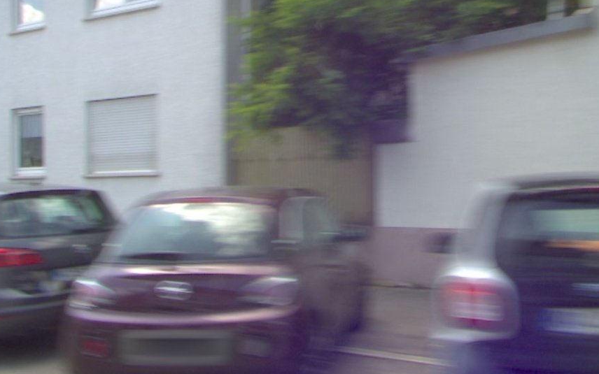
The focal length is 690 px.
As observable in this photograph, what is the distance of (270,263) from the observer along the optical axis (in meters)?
4.56

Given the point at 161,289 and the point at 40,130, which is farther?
the point at 40,130

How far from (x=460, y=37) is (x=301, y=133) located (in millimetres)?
3115

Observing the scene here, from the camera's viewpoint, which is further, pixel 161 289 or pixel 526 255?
pixel 161 289

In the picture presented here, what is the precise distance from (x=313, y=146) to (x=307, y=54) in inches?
81.0

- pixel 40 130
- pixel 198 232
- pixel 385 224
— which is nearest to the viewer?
pixel 198 232

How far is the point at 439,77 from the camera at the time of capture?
30.4ft

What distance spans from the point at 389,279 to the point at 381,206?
3.33ft

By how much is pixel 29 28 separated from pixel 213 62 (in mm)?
5119

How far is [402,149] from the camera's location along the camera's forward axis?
9.66 m

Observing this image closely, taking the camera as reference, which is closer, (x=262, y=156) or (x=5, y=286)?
(x=5, y=286)

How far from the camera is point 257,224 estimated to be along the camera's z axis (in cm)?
472

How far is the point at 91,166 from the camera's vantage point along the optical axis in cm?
1397

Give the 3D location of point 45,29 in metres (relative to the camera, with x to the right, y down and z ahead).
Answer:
(-5.05, -3.06, 14.75)

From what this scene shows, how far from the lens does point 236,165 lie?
11950mm

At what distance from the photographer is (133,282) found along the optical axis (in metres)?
4.61

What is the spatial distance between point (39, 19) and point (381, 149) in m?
8.77

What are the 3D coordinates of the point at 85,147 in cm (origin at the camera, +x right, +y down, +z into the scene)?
(-404, -74, 1399)

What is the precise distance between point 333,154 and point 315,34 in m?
1.61

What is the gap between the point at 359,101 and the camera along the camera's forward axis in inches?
393

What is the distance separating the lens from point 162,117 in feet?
41.7

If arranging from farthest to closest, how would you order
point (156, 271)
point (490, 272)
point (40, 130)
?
point (40, 130) → point (156, 271) → point (490, 272)

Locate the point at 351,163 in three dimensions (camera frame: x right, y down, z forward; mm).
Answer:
(817, -344, 10424)
